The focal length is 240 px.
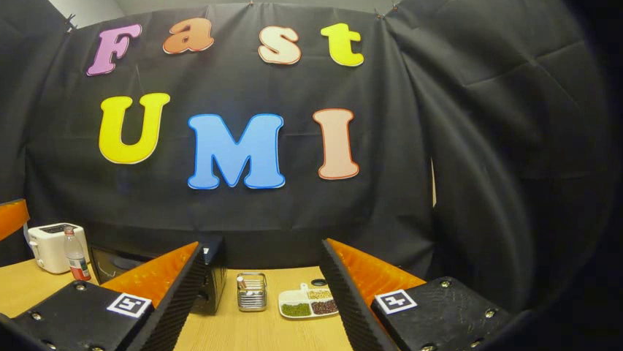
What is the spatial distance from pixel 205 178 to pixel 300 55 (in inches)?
26.37

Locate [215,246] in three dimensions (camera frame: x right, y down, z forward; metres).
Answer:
(-0.235, 0.214, 0.547)

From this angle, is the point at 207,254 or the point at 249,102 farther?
the point at 249,102

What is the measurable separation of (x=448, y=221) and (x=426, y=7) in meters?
1.055

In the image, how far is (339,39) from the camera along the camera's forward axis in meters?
0.905

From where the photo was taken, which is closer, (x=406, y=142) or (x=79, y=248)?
(x=79, y=248)

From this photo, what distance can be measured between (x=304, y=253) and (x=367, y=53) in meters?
0.990

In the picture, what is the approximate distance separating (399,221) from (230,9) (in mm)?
1294

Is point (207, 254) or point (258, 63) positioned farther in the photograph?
point (258, 63)

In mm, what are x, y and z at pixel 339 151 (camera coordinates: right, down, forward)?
(103, -98, 849)

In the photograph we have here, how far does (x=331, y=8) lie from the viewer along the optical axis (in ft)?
3.072

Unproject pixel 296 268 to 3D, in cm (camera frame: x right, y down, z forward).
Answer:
(-3.6, 37.9, 79.1)

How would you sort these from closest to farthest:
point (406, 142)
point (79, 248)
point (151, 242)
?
point (79, 248) < point (151, 242) < point (406, 142)

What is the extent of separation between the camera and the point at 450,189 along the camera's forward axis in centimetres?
78.2

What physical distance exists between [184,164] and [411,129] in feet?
2.899

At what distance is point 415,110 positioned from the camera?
0.893m

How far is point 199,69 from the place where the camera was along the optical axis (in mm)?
741

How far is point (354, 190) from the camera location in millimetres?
856

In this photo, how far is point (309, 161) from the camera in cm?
82.4

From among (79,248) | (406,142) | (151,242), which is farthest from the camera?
(406,142)

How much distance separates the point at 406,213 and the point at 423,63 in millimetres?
711

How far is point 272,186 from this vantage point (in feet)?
2.576

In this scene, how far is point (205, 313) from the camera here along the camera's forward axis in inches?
17.16
